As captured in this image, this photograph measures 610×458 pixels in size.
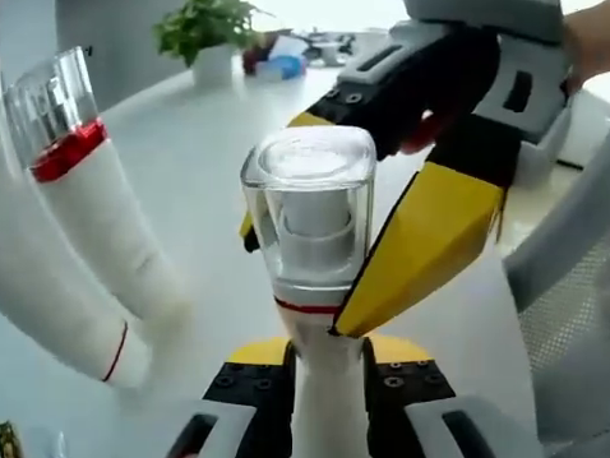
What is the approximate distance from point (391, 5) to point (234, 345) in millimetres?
2264

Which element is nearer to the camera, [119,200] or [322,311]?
[322,311]

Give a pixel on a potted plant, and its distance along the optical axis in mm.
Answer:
(203,21), 581 mm

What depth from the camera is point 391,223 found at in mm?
61

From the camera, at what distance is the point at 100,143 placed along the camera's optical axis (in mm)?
91

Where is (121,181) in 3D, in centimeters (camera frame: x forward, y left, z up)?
(11.0, 9.1, 2.3)

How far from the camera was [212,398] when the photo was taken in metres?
0.07

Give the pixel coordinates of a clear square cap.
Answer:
[312,214]

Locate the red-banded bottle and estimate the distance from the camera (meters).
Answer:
(95, 208), 0.092 meters

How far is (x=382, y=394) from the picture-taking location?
0.07 metres

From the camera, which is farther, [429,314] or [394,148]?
[429,314]

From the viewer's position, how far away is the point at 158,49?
62.0 cm

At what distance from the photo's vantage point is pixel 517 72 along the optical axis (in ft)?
0.19

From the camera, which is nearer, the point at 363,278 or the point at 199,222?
the point at 363,278

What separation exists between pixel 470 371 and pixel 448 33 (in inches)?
6.85

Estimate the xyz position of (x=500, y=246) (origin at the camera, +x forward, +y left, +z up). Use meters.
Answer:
(0.183, -0.162, -0.016)

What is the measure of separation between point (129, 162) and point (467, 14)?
0.45 metres

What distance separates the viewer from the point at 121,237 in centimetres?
11.0

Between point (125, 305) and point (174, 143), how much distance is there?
33.2 centimetres

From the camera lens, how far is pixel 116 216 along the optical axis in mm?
106
